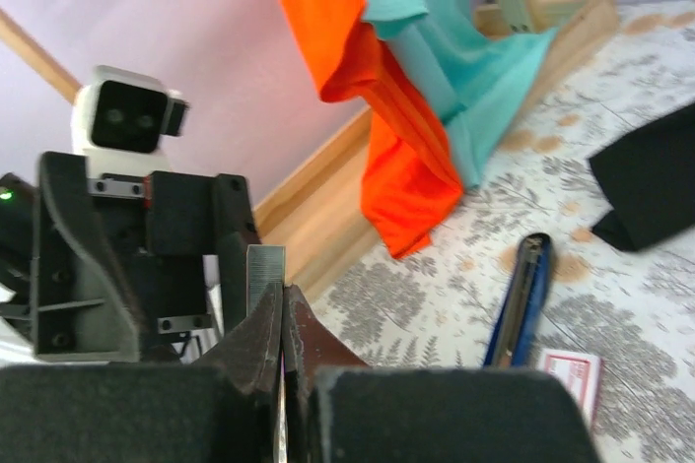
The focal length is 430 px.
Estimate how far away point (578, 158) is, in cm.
43.6
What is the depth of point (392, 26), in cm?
38.4
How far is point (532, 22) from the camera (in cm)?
57.7
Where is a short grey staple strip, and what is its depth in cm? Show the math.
Location: (265, 274)
Opposite edges: (246, 280), (283, 280)
Apparent span = 283 - 246 = 37 px
Actual span ≈ 1.2 cm
Depth = focal length · actual span / apparent span = 430 · 1.2 / 37 = 13.9 cm
